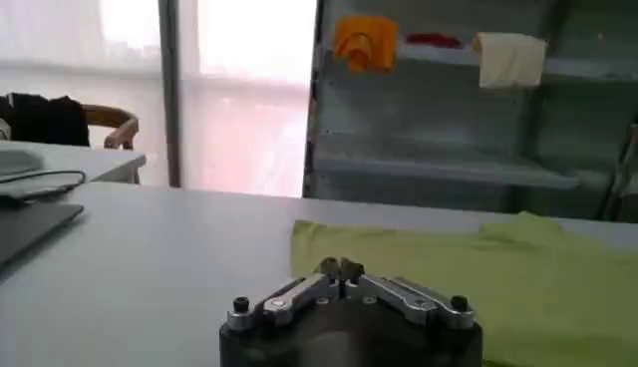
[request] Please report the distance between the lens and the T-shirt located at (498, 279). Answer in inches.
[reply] around 14.3in
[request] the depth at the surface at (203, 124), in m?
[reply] around 1.639m
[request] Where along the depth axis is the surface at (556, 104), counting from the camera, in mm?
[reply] around 1327mm
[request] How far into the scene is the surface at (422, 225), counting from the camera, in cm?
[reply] around 48.2cm
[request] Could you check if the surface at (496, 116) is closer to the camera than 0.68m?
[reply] no
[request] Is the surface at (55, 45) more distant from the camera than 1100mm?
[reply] yes
